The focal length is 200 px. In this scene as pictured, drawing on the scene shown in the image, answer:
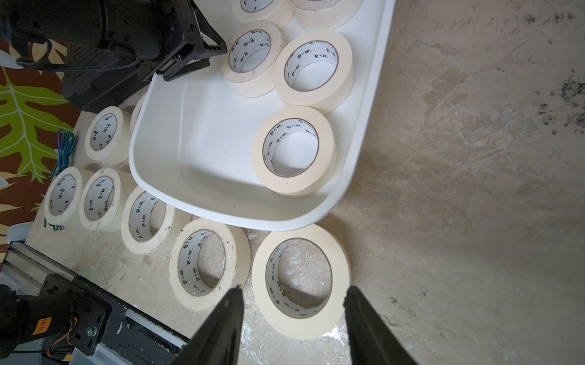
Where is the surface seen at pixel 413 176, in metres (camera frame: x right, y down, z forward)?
(0.152, -0.006, 0.255)

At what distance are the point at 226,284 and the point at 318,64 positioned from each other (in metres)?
0.335

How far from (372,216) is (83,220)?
1.660 feet

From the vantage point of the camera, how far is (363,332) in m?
0.070

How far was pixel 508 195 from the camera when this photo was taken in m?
0.221

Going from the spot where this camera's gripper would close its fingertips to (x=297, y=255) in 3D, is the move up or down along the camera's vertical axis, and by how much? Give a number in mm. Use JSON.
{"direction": "down", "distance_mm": 42}

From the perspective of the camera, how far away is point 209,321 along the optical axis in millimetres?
73

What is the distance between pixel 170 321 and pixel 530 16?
2.057 feet

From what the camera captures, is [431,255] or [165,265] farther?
[165,265]

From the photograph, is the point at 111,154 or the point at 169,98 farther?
the point at 111,154

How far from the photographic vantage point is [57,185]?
0.441 metres

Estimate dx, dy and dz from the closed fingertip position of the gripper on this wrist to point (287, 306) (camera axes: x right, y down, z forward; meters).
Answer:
(-0.005, 0.089, 0.152)

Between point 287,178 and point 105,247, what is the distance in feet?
1.310

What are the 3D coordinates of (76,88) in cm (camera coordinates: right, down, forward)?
(-45.6, -18.6, 43.5)

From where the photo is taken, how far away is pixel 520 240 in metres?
0.210

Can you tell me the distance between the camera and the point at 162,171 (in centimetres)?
32.3

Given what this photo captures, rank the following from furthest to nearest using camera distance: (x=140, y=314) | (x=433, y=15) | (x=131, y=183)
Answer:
(x=131, y=183)
(x=140, y=314)
(x=433, y=15)

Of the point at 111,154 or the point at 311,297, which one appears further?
the point at 111,154

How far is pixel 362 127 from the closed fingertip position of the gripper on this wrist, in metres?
0.154

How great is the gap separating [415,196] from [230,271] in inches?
9.66

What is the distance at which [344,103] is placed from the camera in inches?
11.91

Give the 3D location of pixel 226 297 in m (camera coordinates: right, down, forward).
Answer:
(-0.027, 0.045, 0.085)

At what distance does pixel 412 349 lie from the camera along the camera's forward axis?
0.712 feet

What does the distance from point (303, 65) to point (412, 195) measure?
0.817 ft

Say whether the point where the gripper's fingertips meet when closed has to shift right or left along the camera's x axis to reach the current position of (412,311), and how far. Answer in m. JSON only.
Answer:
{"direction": "right", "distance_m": 0.132}

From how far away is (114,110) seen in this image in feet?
1.423

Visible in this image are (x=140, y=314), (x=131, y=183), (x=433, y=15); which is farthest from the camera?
(x=131, y=183)
